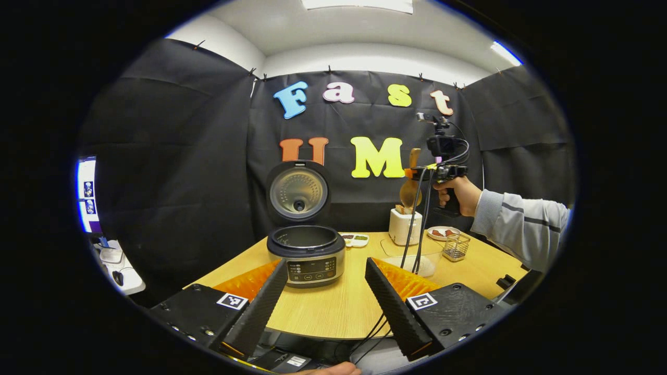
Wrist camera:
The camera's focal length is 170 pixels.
Comparing how far the spot at pixel column 416, row 141 and the rice cooker near column 307, row 252 are from the camera, the farther is the spot at pixel column 416, row 141.
The segment joining the chopstick holder near column 455, row 248 and the spot at pixel column 416, row 141 has a length of seven hundred sixty-four millimetres.
Comparing the chopstick holder near column 455, row 248 with the bench near column 333, row 307, the nearer to the camera is the bench.
The distance from the camera to the spot at pixel column 409, row 277 is one hundred millimetres.
The spot at pixel column 409, row 112 lies at a distance from the rice cooker near column 307, row 252 of about one thousand one hundred twenty-four millimetres.
The spot at pixel column 380, row 204 appears at a camera distance of nine hundred sixty-eight millimetres.
From where the picture was taken, the spot at pixel column 386, row 107 is about nine hundred seventy millimetres away.
The camera is separated from the spot at pixel column 430, row 293 by sixty-six millimetres.
